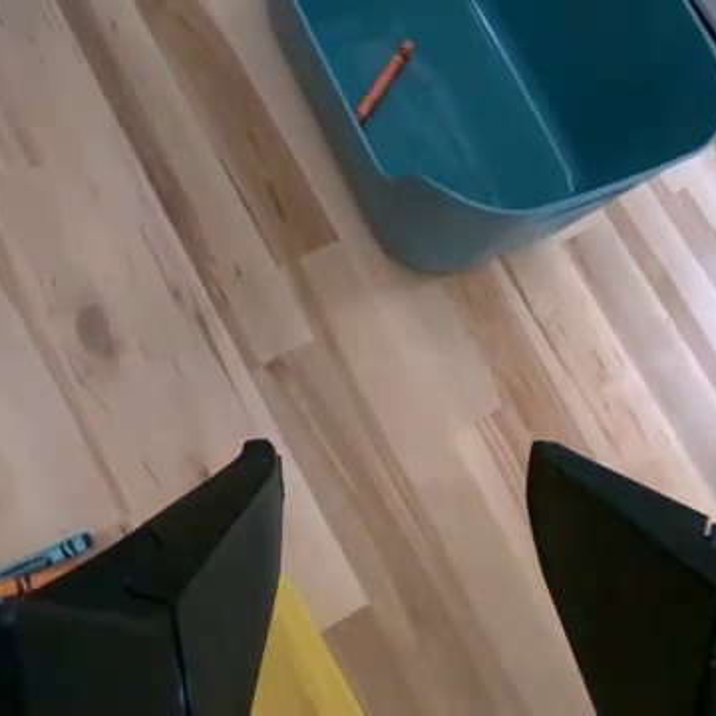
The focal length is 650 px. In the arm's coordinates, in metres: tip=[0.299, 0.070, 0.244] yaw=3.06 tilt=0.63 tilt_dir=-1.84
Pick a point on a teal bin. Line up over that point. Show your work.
Teal bin: pixel (555, 96)
Where the gripper would land: (307, 511)
Offset right in the picture ≈ 0.160 m
Offset up in the picture ≈ 0.275 m
Picture right, in the arm's axes = (cos(yaw), sin(yaw)) = (cos(3.06), sin(3.06)) = (-0.997, 0.082)
Picture up, in the arm's axes = (-sin(yaw), cos(yaw)) = (-0.082, -0.997)
Move = offset right * picture right + offset up * picture up = 0.160 * (-0.997, 0.082) + 0.275 * (-0.082, -0.997) = (-0.182, -0.261) m
Goal = tip + move = (0.299, 0.070) + (-0.182, -0.261) = (0.117, -0.191) m
Length of the move = sqrt((-0.182)^2 + (-0.261)^2) = 0.318 m
Lined up before the move (within 0.02 m)? 0.318 >= 0.02, so no
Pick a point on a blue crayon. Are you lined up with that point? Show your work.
Blue crayon: pixel (30, 563)
Where the gripper would land: (307, 511)
Offset right in the picture ≈ -0.139 m
Offset up in the picture ≈ -0.028 m
Picture right, in the arm's axes = (cos(yaw), sin(yaw)) = (cos(3.06), sin(3.06)) = (-0.997, 0.082)
Picture up, in the arm's axes = (-sin(yaw), cos(yaw)) = (-0.082, -0.997)
Move = offset right * picture right + offset up * picture up = -0.139 * (-0.997, 0.082) + (-0.028) * (-0.082, -0.997) = (0.141, 0.017) m
Goal = tip + move = (0.299, 0.070) + (0.141, 0.017) = (0.440, 0.087) m
Length of the move = sqrt(0.141^2 + 0.017^2) = 0.142 m
Lined up (within 0.02 m)? 0.142 >= 0.02, so no
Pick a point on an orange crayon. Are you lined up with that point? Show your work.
Orange crayon: pixel (402, 56)
Where the gripper would land: (307, 511)
Offset right in the picture ≈ 0.056 m
Offset up in the picture ≈ 0.300 m
Picture right, in the arm's axes = (cos(yaw), sin(yaw)) = (cos(3.06), sin(3.06)) = (-0.997, 0.082)
Picture up, in the arm's axes = (-sin(yaw), cos(yaw)) = (-0.082, -0.997)
Move = offset right * picture right + offset up * picture up = 0.056 * (-0.997, 0.082) + 0.300 * (-0.082, -0.997) = (-0.080, -0.295) m
Goal = tip + move = (0.299, 0.070) + (-0.080, -0.295) = (0.219, -0.225) m
Length of the move = sqrt((-0.080)^2 + (-0.295)^2) = 0.306 m
Lined up (within 0.02 m)? 0.306 >= 0.02, so no
